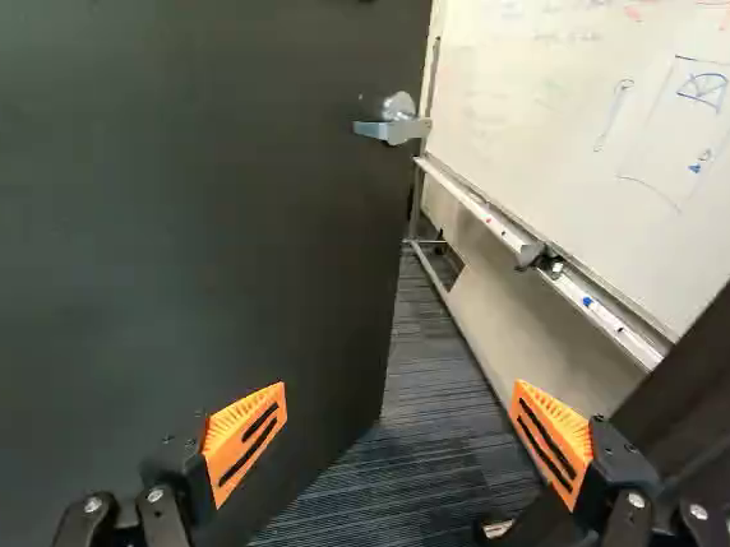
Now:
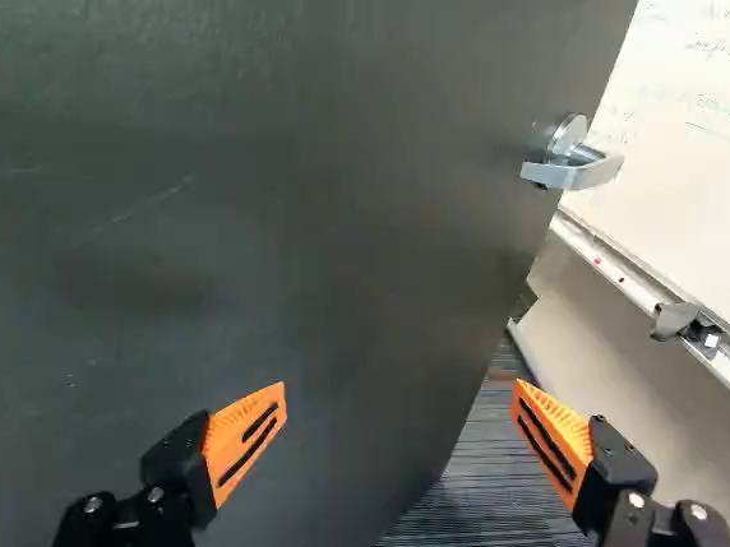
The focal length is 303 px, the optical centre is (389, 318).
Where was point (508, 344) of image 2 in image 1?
[441, 309]
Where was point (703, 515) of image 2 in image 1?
on the gripper
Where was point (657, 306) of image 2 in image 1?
[522, 247]
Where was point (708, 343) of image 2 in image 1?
[555, 269]
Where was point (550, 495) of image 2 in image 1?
[471, 422]
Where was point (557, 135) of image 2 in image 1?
[386, 105]
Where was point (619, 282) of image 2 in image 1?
[502, 235]
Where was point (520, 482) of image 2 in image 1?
[447, 415]
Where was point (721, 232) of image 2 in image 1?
[559, 184]
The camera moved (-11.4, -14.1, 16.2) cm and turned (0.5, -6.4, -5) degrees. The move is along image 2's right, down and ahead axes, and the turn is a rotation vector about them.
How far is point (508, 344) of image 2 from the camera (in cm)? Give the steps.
Same point in image 1: (441, 309)
Lens distortion: small
Without the rotation = (441, 309) rotated by (-0.5, 6.4, 5) degrees = (477, 318)
Shift in x = 477 − 508 = -31 px
Pixels from centre = 477 − 389 = 88 px
Depth = (focal length × move right − pixels from centre × move ahead) ÷ shift = (303 × (-11.4) − 88 × 16.2) ÷ (-31) = (-3454.2 − 1425.6) ÷ (-31) = -4879.8 ÷ (-31) = 157.4 cm
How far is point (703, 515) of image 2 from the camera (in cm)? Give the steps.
Same point in image 1: it moves with the camera, so can't triangulate
Depth ≈ 9.4 cm
